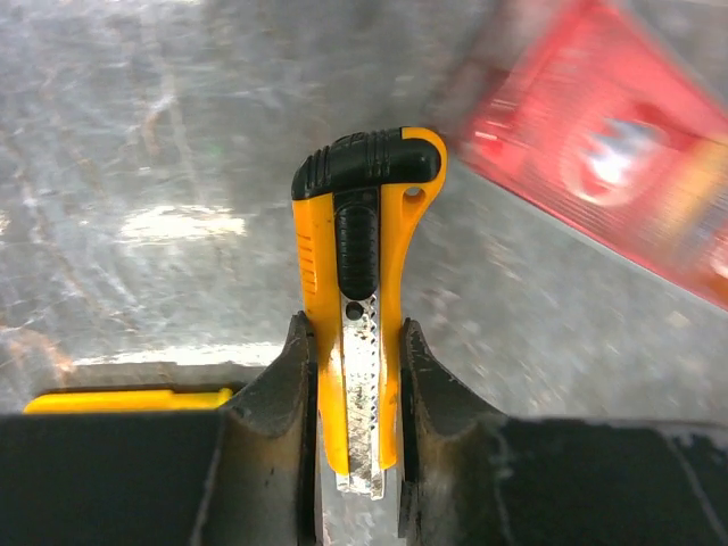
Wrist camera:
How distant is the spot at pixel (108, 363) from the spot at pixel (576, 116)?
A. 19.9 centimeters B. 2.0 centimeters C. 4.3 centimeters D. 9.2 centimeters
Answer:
A
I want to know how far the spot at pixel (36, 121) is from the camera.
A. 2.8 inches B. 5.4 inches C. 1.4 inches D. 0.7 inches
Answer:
B
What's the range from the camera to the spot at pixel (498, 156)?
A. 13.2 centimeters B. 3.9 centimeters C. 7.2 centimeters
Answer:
A
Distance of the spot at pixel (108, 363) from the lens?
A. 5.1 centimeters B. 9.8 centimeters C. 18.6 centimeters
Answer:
C
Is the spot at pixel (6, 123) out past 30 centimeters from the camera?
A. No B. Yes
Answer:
A
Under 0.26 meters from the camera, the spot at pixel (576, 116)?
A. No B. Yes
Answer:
B
